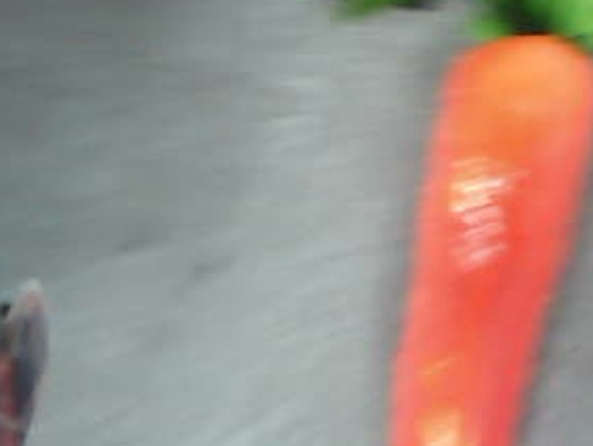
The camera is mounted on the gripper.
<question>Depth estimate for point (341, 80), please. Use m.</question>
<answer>0.29 m</answer>
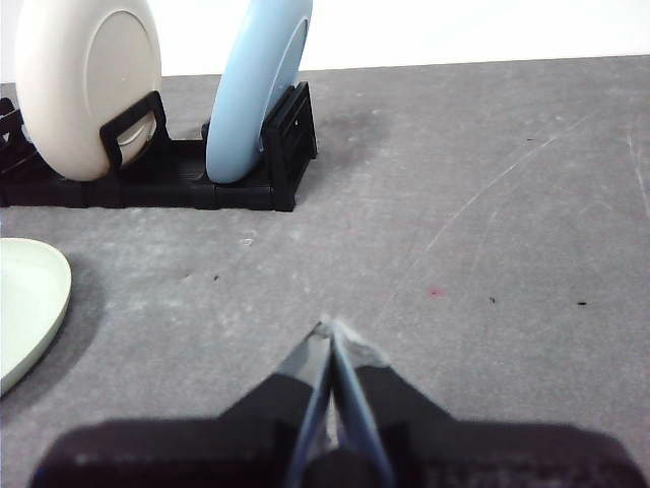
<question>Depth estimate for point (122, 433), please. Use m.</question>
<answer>0.05 m</answer>
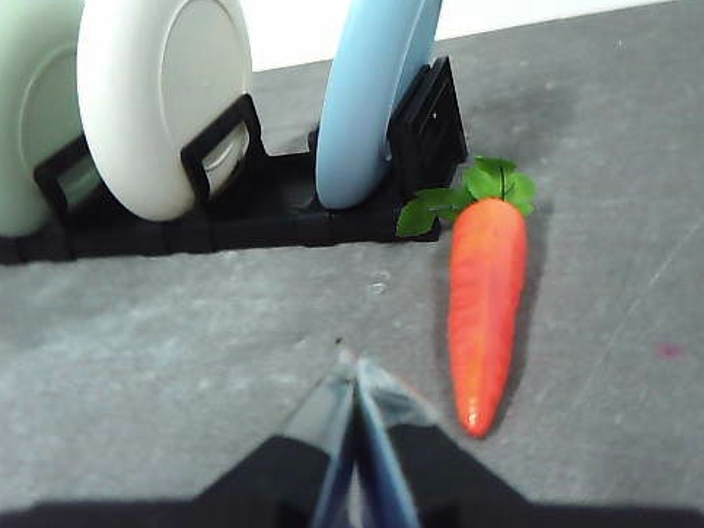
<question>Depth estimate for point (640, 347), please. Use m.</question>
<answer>0.29 m</answer>
